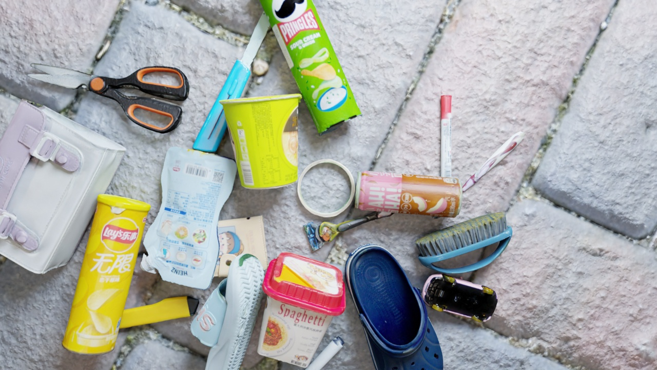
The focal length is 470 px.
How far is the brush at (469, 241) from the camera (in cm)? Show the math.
Edge pixels: (419, 261), (512, 228)
Real span parallel to the image plane ≈ 14.4 cm
Span in pixels = √((512 − 419)² + (261 − 228)²) = 99 px
Distance = focal length × real span ÷ span in pixels = 470 × 14.4 ÷ 99 = 68.4 cm
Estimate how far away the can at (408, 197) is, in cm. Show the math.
Edge pixels: (355, 190), (461, 198)
Real span parallel to the image plane ≈ 15.2 cm
Span in pixels = √((461 − 355)² + (198 − 190)²) = 106 px
Distance = focal length × real span ÷ span in pixels = 470 × 15.2 ÷ 106 = 67.4 cm
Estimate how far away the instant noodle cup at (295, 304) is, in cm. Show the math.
Edge pixels: (301, 256), (301, 367)
Real span parallel to the image plane ≈ 15.8 cm
Span in pixels = 367 − 256 = 111 px
Distance = focal length × real span ÷ span in pixels = 470 × 15.8 ÷ 111 = 66.9 cm
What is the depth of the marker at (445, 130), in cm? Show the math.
Edge pixels: (446, 94), (445, 176)
Real span parallel to the image plane ≈ 12.2 cm
Span in pixels = √((446 − 445)² + (176 − 94)²) = 82 px
Distance = focal length × real span ÷ span in pixels = 470 × 12.2 ÷ 82 = 69.9 cm
